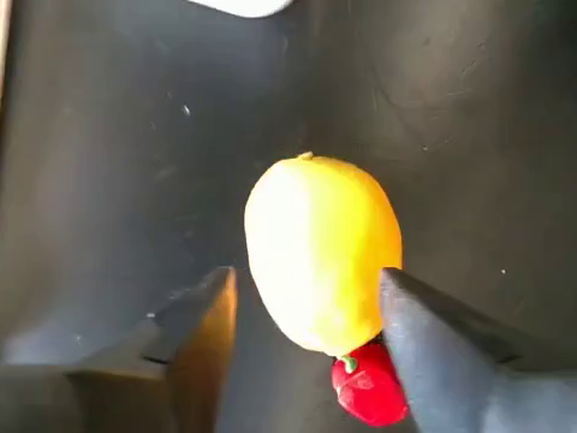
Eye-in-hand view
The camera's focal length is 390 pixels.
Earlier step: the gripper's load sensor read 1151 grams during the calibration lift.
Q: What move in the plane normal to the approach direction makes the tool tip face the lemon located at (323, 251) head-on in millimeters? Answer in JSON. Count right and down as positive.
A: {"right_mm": 4, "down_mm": -7}
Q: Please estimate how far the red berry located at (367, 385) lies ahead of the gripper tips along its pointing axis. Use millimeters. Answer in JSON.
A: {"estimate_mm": 30}
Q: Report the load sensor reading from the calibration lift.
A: The load sensor read 1151 grams during the calibration lift.
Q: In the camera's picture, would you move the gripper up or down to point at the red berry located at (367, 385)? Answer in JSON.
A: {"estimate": "down"}
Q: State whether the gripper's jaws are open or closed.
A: Open
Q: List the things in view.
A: Yellow fruit-like object, red object with green stem, gripper jaws, dark surface, part of a white object
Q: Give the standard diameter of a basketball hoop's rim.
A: A standard basketball rim is 18 inches (about 46 cm) in diameter.
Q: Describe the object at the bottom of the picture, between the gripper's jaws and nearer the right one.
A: It is a small, shiny red object with a green stem, like a toy fruit or vegetable.
